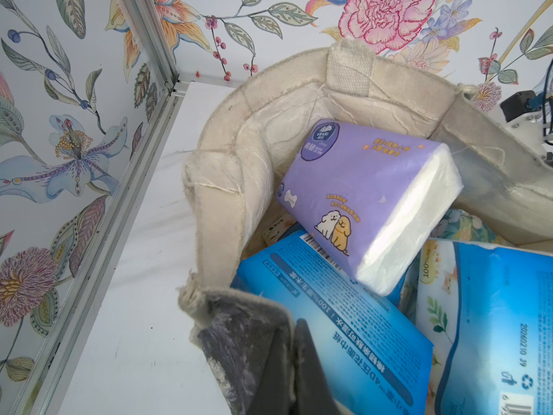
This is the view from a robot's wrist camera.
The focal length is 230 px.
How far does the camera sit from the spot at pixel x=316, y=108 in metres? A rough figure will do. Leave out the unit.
0.22
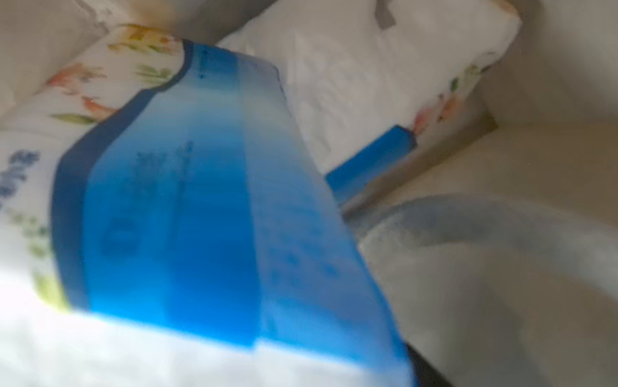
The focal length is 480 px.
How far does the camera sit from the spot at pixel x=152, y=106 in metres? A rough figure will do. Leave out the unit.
0.10
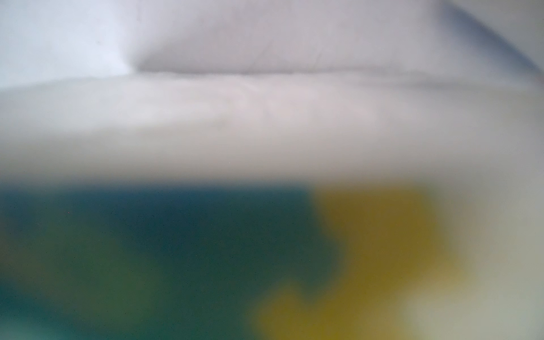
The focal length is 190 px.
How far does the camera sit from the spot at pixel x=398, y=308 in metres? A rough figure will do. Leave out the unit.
0.06
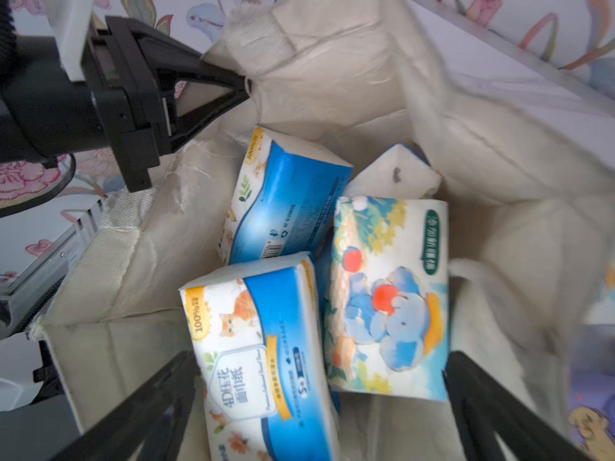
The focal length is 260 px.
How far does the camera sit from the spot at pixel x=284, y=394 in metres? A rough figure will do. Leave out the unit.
0.18
